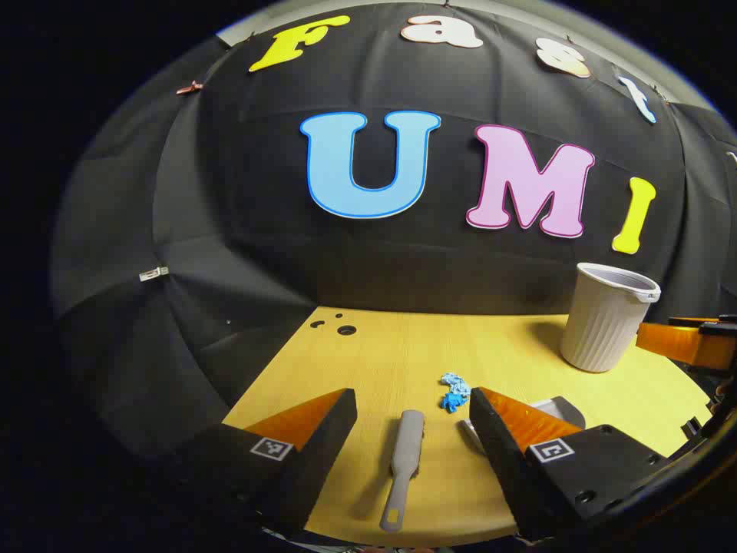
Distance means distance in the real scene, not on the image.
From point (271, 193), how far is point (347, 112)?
0.998 ft

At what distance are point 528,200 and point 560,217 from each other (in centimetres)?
10.8

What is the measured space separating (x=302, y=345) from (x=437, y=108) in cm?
73.1

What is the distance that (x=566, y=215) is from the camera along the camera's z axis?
470 millimetres

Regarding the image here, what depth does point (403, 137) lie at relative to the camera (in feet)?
1.571

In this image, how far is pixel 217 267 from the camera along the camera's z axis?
0.657 m

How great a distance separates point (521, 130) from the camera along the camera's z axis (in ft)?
1.348

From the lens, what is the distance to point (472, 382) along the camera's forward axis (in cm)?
42.3

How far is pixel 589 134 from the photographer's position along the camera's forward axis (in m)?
0.345

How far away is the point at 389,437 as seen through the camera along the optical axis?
313 millimetres

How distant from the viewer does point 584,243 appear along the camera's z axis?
484 millimetres

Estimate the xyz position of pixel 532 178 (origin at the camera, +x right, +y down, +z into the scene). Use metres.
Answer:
(0.388, -0.282, 0.460)

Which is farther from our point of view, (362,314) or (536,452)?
(362,314)

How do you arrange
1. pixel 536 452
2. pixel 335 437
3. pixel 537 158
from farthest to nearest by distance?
1. pixel 537 158
2. pixel 335 437
3. pixel 536 452

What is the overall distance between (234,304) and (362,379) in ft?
1.598

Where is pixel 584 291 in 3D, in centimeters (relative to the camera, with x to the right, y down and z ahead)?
(45.5, 3.5, 37.3)

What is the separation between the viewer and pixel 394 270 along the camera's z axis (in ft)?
2.151

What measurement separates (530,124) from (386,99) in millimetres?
363

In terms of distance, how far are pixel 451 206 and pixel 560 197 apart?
0.302 metres

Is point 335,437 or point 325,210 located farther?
point 325,210

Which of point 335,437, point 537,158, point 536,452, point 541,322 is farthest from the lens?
point 541,322

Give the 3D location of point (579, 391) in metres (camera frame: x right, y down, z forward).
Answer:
(0.421, 0.277, 0.313)

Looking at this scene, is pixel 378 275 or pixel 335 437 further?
pixel 378 275
